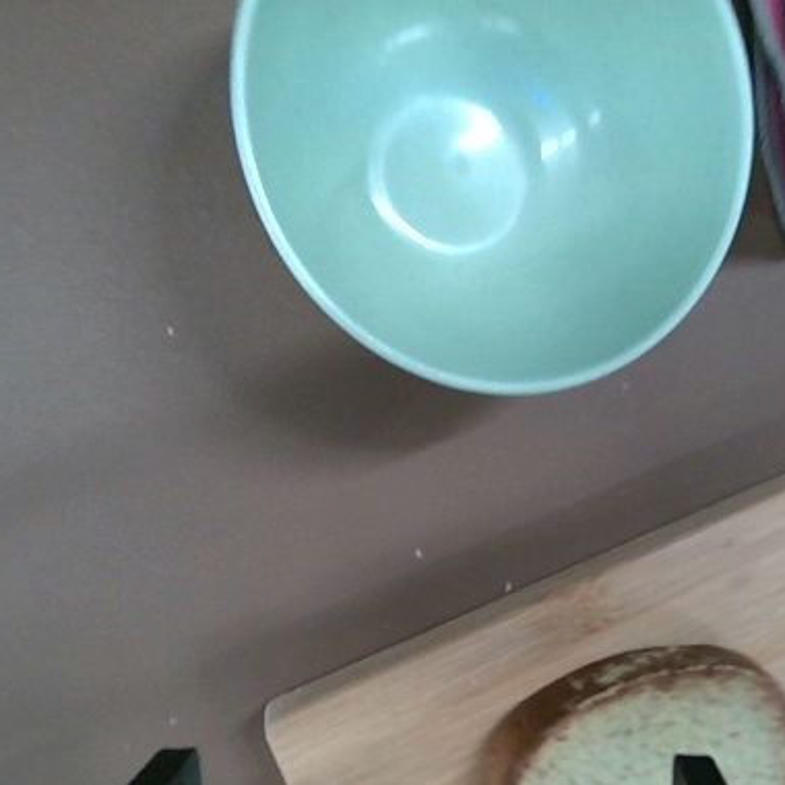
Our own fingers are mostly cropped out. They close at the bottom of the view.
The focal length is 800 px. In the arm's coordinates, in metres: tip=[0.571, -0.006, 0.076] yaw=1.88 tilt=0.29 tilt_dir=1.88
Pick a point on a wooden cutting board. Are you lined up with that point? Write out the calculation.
Wooden cutting board: pixel (374, 746)
Spot straight below the gripper: (385, 658)
Gap right in the image: about -0.004 m
Gap up in the image: about -0.026 m
Image right, in the arm's axes = (cos(yaw), sin(yaw)) = (cos(1.88), sin(1.88)) = (-0.304, 0.953)
Image up, in the arm's axes = (-sin(yaw), cos(yaw)) = (-0.953, -0.304)
Move = gap right * image right + gap up * image up = -0.004 * (-0.304, 0.953) + (-0.026) * (-0.953, -0.304) = (0.026, 0.004) m
Goal = tip + move = (0.571, -0.006) + (0.026, 0.004) = (0.597, -0.002) m
Length of the move = sqrt(0.026^2 + 0.004^2) = 0.026 m
Lined up (within 0.02 m)? 0.026 >= 0.02, so no
